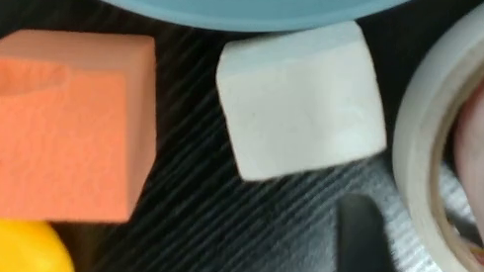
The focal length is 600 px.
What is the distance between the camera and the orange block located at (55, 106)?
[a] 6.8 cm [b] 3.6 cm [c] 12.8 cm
[c] 12.8 cm

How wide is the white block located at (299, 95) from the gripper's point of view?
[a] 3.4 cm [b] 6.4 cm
[a] 3.4 cm

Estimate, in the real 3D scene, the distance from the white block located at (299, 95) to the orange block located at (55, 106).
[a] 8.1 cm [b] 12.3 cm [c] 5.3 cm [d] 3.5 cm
[c] 5.3 cm

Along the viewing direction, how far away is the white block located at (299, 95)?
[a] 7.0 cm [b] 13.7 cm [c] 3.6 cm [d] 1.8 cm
[b] 13.7 cm

